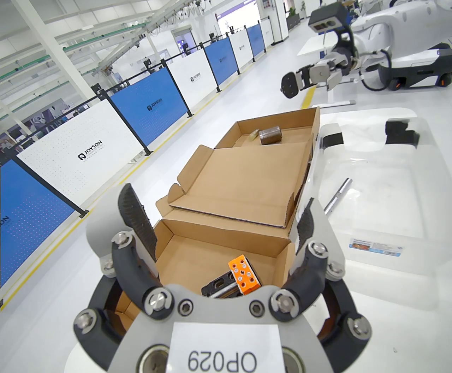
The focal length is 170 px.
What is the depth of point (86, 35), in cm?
331.7
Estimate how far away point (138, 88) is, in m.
2.834
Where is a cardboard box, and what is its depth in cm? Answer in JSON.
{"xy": [242, 180], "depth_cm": 44.5}
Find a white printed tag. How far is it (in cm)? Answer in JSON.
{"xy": [200, 347], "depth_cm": 5.0}
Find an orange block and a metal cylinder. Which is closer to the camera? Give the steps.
Orange block: pixel (247, 281), depth ~ 26.0 cm
Metal cylinder: pixel (272, 135), depth ~ 54.2 cm
Depths: 26.0 < 54.2
Closer: orange block
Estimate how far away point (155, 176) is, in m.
2.411
